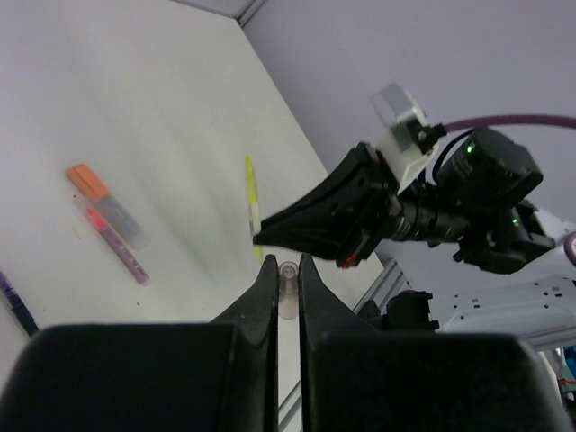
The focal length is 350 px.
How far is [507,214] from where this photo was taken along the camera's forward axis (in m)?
0.326

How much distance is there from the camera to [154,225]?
44.1 cm

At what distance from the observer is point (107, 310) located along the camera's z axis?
35.8 cm

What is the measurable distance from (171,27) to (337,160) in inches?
18.28

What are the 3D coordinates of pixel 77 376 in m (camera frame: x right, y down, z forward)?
(-0.020, 0.015, 0.032)

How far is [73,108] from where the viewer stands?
1.408 ft

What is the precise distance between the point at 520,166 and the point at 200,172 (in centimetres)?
41.7

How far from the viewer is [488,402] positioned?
31 mm

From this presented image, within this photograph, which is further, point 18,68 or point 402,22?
point 402,22

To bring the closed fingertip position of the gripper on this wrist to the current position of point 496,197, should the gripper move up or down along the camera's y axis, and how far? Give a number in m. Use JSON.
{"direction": "up", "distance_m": 0.035}

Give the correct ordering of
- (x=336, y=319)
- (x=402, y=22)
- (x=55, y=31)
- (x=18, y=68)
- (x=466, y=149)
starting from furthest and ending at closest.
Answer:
(x=402, y=22)
(x=55, y=31)
(x=18, y=68)
(x=466, y=149)
(x=336, y=319)

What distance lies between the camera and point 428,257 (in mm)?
853

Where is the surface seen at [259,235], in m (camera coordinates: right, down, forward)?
(-0.030, 0.016, 0.320)

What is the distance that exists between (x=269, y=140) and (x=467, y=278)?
55.3 cm

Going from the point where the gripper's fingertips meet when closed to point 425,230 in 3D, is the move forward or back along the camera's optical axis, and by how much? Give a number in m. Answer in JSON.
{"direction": "forward", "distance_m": 0.175}

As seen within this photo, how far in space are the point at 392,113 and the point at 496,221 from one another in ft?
0.533

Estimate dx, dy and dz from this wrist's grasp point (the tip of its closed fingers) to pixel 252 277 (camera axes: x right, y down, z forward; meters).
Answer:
(-0.058, 0.070, 0.373)

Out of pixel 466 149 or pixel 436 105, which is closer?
pixel 466 149

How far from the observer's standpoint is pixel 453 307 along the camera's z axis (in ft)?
1.739

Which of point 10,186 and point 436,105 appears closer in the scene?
point 10,186

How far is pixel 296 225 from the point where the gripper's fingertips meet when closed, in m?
0.164

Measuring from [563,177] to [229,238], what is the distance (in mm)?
643

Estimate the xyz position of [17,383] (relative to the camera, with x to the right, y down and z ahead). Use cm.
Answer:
(-2.6, 1.5, 3.2)

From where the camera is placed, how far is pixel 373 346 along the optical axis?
0.034 m

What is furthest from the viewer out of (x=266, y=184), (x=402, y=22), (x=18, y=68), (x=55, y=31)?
(x=402, y=22)

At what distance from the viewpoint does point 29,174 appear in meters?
0.360

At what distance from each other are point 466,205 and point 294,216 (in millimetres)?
150
